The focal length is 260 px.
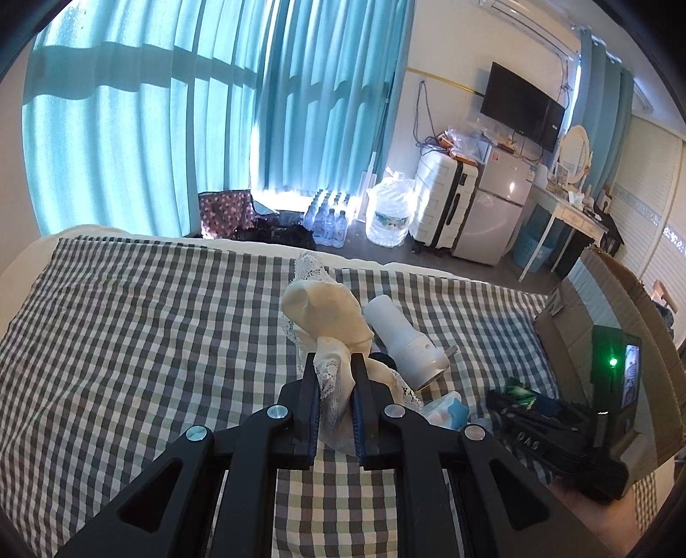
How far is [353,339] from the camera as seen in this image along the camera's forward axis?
117 millimetres

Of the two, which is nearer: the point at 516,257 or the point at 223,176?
the point at 223,176

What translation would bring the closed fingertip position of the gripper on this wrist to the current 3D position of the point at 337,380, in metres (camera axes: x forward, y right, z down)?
(-0.033, 0.002, -0.002)

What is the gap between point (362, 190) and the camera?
1.78 meters

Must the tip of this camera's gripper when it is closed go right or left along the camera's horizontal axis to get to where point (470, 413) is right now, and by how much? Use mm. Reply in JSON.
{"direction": "right", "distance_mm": 131}

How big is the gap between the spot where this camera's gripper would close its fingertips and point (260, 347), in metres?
0.12

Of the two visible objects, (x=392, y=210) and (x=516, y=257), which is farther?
(x=516, y=257)

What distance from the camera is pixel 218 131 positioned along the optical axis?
1.15 metres

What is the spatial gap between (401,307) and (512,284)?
67.93 inches

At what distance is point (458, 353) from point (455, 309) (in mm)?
69

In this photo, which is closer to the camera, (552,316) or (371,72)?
(552,316)

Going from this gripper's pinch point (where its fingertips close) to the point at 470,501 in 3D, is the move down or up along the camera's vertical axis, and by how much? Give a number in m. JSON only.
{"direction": "down", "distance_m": 0.017}

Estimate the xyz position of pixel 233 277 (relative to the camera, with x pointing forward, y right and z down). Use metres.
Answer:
(0.283, -0.112, -0.020)

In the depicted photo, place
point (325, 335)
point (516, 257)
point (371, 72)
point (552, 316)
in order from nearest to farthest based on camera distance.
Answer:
point (325, 335) → point (552, 316) → point (371, 72) → point (516, 257)

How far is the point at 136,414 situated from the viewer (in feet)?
0.53

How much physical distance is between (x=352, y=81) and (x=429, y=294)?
1.74 m

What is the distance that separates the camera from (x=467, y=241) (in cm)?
154.3

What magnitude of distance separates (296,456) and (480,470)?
0.05 m

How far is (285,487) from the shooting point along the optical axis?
0.15 metres

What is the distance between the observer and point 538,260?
1.62m

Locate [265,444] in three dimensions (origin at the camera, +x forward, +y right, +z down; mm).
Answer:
(62, -18, 40)

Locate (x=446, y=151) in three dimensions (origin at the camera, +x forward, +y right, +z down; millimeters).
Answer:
(1284, 670, -841)

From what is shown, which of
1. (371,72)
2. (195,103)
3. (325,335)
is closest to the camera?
(325,335)

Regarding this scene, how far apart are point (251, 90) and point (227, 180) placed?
63.0 centimetres

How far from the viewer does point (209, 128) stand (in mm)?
1063

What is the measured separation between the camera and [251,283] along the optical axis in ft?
0.93

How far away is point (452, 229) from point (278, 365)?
5.168 feet
